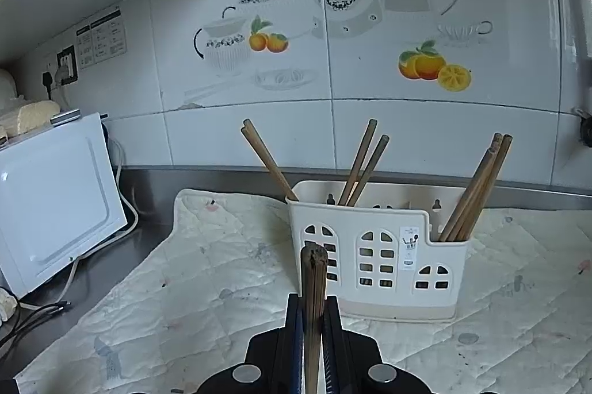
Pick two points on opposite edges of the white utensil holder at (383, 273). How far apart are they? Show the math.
True size ≈ 15.5 cm
Opposite edges: (373, 317), (380, 183)
Size in the image = √((380 - 373)² + (317 - 183)²) = 134 px
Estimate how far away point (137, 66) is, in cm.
58.7
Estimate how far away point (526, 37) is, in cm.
35.5
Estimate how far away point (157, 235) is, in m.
0.661
